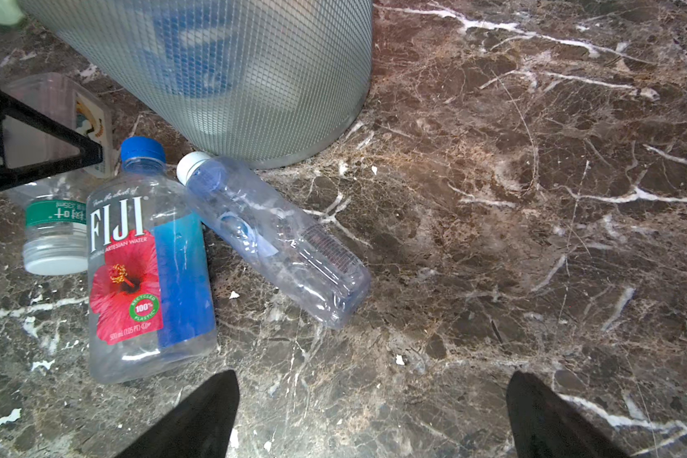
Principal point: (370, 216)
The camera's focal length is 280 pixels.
Compute the position of the bottle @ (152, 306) relative to the camera in meters. Axis convention: x right, y down, z forward. (-0.141, 0.046, 0.179)
